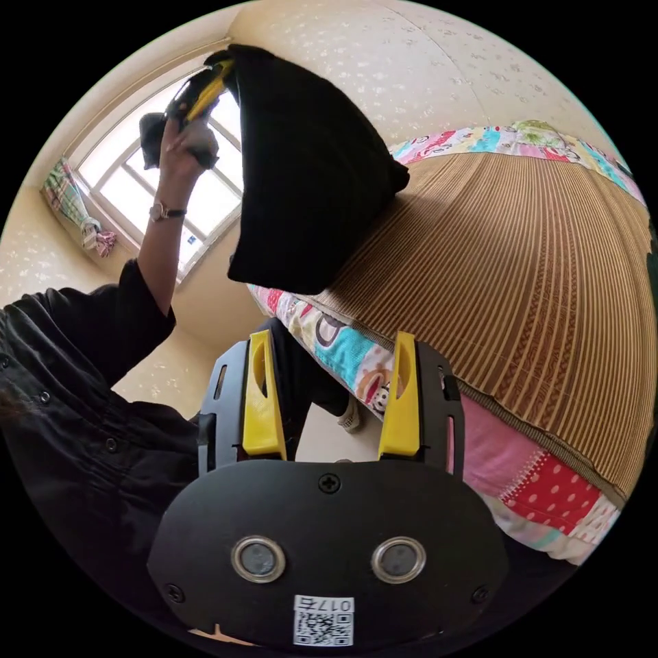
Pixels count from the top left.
The range from the camera to point 450,217 is 29.4 centimeters.
Of point 252,410 and point 487,292, the one nearer the lens is point 252,410.
Point 223,337 and point 340,471 differ in depth, and the closer of them is point 340,471.
